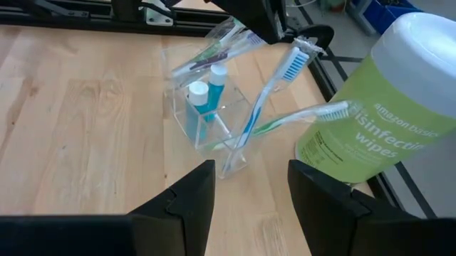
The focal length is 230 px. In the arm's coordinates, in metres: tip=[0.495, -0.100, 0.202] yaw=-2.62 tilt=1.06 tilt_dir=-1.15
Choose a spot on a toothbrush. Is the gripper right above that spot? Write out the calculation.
Toothbrush: pixel (292, 65)
Where the gripper would land: (209, 254)
Offset right in the image: about 0.045 m
Offset up in the image: about 0.108 m
Image right, in the arm's axes = (cos(yaw), sin(yaw)) = (cos(-2.62), sin(-2.62)) = (-0.867, -0.498)
Image up, in the arm's axes = (-sin(yaw), cos(yaw)) = (0.498, -0.867)
Move = offset right * image right + offset up * image up = 0.045 * (-0.867, -0.498) + 0.108 * (0.498, -0.867) = (0.015, -0.116) m
Target = tip + move = (0.495, -0.100) + (0.015, -0.116) = (0.510, -0.216) m
Distance to move = sqrt(0.015^2 + (-0.116)^2) = 0.117 m
Lined up (within 0.02 m)? 0.117 >= 0.02, so no
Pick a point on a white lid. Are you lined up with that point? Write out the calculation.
White lid: pixel (198, 88)
Where the gripper would land: (209, 254)
Offset right in the image: about -0.032 m
Offset up in the image: about 0.152 m
Image right, in the arm's axes = (cos(yaw), sin(yaw)) = (cos(-2.62), sin(-2.62)) = (-0.867, -0.498)
Image up, in the arm's axes = (-sin(yaw), cos(yaw)) = (0.498, -0.867)
Move = offset right * image right + offset up * image up = -0.032 * (-0.867, -0.498) + 0.152 * (0.498, -0.867) = (0.103, -0.116) m
Target = tip + move = (0.495, -0.100) + (0.103, -0.116) = (0.598, -0.216) m
Distance to move = sqrt(0.103^2 + (-0.116)^2) = 0.155 m
Lined up (within 0.02 m)? 0.155 >= 0.02, so no
